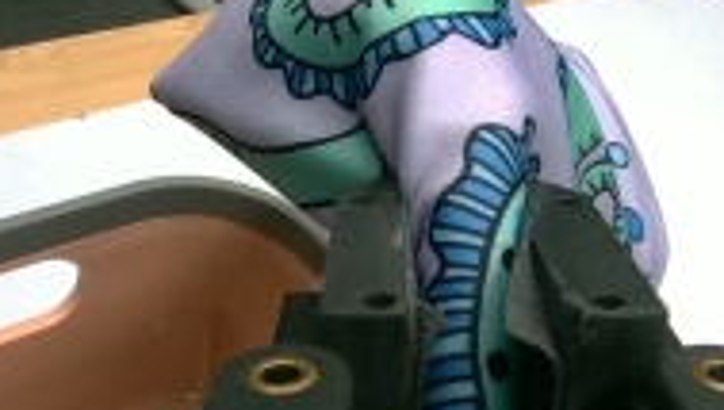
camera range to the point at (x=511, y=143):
10.6 centimetres
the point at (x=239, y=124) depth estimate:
13.0 centimetres
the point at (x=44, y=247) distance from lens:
22.3 centimetres
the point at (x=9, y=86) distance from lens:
45.5 centimetres
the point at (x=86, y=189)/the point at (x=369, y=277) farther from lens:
the point at (x=86, y=189)
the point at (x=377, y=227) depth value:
10.0 centimetres
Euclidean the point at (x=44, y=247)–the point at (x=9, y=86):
26.4 centimetres
